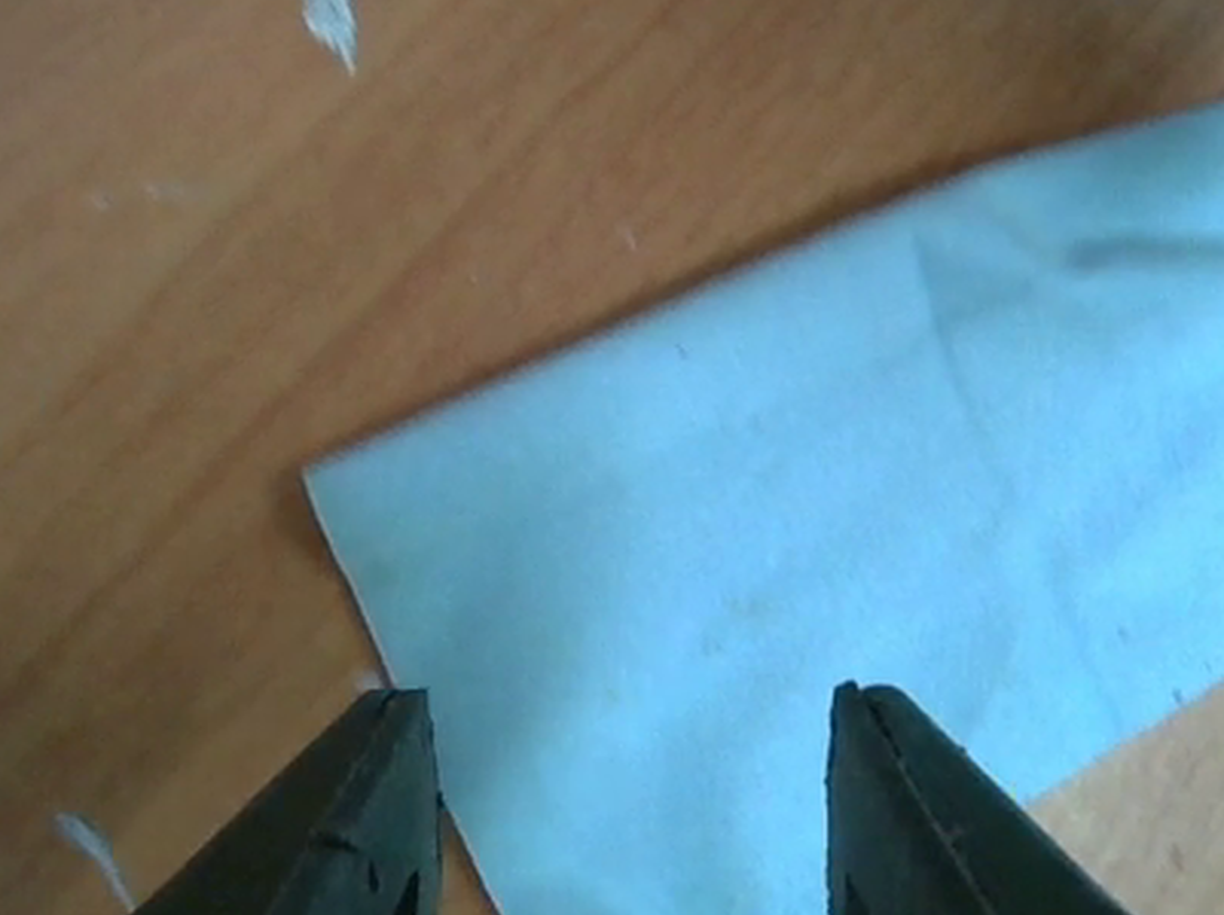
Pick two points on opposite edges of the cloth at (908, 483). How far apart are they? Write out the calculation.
Physical size ≈ 7.0 cm
Opposite edges: (799, 248), (1049, 784)
Size in the image = sqrt((1049 - 799)^2 + (784 - 248)^2) = 591 px
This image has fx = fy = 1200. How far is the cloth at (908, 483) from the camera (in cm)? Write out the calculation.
Depth = focal length * physical size / size in the image = 1200 * 7.0 / 591 = 14.2 cm
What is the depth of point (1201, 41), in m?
0.161
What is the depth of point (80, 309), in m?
0.130
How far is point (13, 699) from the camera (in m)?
0.122
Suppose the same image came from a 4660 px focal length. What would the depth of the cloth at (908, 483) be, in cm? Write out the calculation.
Depth = focal length * physical size / size in the image = 4660 * 7.0 / 591 = 55.2 cm
